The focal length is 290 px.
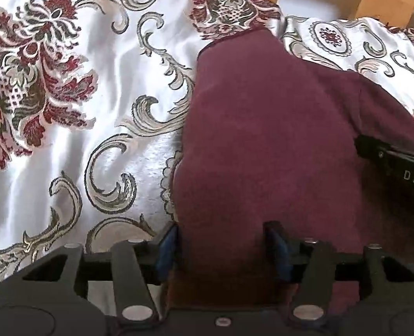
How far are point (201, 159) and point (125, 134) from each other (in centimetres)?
10.5

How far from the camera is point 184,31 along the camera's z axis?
1.090 ft

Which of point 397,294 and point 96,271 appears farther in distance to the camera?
point 96,271

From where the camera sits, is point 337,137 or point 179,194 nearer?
point 179,194

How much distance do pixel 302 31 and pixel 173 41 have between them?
0.180 metres

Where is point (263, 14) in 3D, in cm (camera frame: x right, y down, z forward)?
(7.6, -21.4, 36.2)

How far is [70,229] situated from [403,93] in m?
0.387

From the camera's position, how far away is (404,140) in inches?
7.98

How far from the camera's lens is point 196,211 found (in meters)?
0.150

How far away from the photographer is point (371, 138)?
201 millimetres

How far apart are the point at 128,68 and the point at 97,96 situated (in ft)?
0.159

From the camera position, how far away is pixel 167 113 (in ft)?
0.854

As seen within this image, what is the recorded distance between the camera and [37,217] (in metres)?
0.179

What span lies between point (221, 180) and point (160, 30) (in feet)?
0.790

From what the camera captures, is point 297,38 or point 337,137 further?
point 297,38

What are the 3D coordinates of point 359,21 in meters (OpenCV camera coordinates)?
(0.244, -0.236, 0.382)

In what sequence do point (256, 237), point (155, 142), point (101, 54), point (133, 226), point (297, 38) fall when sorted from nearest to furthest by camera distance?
point (256, 237) → point (133, 226) → point (155, 142) → point (101, 54) → point (297, 38)

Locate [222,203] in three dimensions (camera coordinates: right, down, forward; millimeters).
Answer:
(8, 18, 152)

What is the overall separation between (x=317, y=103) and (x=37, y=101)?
9.25 inches

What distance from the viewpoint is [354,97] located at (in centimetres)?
22.6

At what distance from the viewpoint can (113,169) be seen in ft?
0.727

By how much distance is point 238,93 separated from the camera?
0.670 ft

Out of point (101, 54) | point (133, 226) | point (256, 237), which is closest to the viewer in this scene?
point (256, 237)
